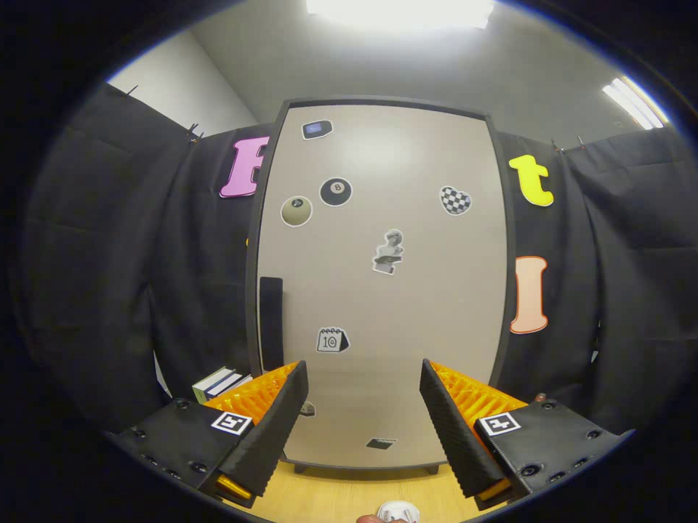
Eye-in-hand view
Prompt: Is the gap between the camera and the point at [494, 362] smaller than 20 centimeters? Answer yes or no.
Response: No

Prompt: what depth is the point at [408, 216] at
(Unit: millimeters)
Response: 309 millimeters from the camera.

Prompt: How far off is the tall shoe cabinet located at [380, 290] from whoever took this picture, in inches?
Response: Roughly 12.0 inches.

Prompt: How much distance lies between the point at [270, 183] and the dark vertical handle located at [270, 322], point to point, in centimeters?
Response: They're about 22.7 centimeters apart.

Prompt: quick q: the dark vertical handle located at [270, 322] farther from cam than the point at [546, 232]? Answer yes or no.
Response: No

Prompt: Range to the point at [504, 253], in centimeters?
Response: It's about 29.5 centimeters away.

